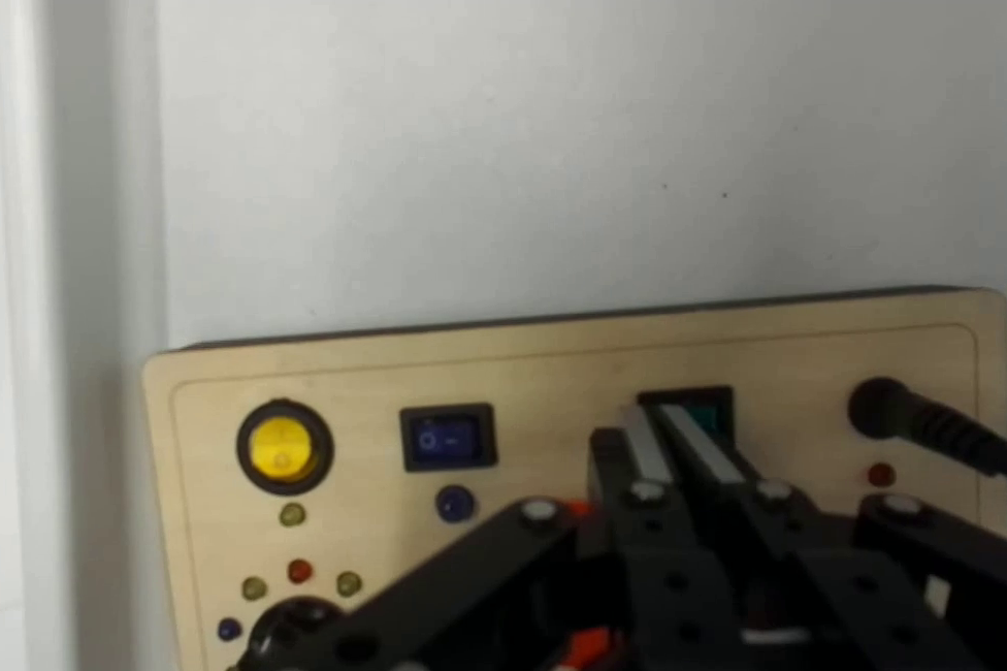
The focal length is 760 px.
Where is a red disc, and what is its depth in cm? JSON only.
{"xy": [298, 569], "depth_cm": 17.2}
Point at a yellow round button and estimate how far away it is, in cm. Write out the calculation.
Location: (285, 457)
Edges: (283, 416), (283, 481)
Apparent size = 481 - 416 = 65 px
Physical size ≈ 1.5 cm
Distance from the camera = focal length · physical size / apparent size = 760 · 1.5 / 65 = 17.5 cm
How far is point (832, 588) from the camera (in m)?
0.10
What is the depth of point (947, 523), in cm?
12.1
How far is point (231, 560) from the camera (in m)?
0.18
